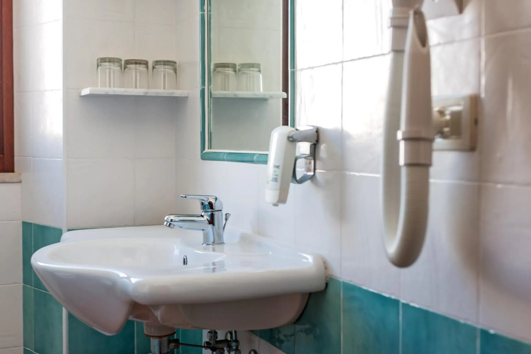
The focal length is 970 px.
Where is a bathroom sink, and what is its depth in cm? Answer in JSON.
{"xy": [178, 279], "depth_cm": 177.8}
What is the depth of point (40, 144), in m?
2.672
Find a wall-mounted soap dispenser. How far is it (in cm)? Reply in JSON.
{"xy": [288, 161], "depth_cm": 193.6}
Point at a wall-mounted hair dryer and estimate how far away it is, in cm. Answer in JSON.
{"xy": [409, 136], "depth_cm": 148.6}
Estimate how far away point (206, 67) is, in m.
2.459
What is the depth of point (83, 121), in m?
2.547
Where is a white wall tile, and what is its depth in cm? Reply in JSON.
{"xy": [448, 254], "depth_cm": 161.8}
